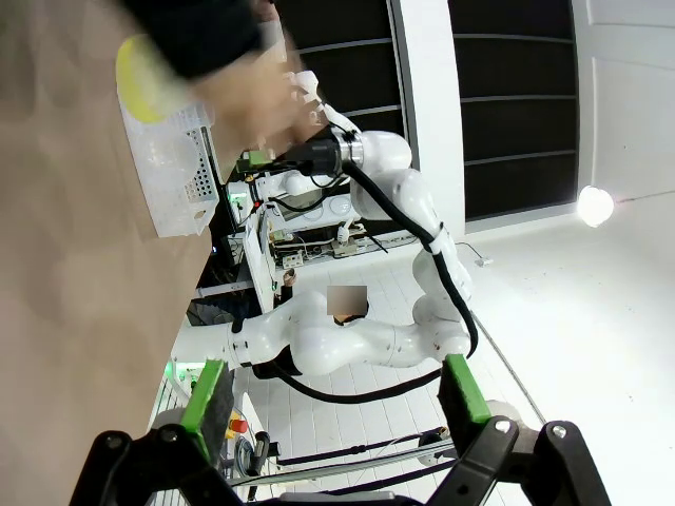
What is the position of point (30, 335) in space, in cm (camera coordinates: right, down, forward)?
(-26.2, 6.5, 24.8)

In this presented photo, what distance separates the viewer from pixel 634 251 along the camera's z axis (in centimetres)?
397.5

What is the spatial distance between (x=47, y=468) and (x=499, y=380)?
328.7 centimetres

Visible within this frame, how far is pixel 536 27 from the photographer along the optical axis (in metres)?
3.90

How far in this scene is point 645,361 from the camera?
255.0 centimetres

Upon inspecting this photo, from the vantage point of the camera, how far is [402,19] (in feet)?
12.23

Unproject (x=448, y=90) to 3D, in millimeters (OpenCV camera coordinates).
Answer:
(1376, -2067, 4195)

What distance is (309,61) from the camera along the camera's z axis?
4.14 metres

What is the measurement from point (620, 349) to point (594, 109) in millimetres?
3424

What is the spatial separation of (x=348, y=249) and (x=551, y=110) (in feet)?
11.60

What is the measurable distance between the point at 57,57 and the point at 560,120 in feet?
19.28

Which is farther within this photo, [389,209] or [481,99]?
[481,99]

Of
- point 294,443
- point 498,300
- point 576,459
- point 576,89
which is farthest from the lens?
point 576,89

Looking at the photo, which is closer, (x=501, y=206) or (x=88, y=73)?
(x=88, y=73)

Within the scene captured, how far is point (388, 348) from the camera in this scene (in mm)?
832

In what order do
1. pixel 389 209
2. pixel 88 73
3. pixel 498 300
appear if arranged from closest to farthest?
pixel 88 73
pixel 389 209
pixel 498 300

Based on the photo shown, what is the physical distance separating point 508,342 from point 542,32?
4045 mm

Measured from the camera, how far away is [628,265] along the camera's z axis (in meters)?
3.80

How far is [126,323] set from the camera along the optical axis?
43.3 centimetres

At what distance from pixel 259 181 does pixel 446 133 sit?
3.32 meters

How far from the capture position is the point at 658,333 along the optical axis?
274.3 cm

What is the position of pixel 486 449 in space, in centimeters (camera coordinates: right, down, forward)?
(4.0, 5.0, 8.7)

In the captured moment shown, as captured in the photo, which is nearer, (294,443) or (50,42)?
(50,42)
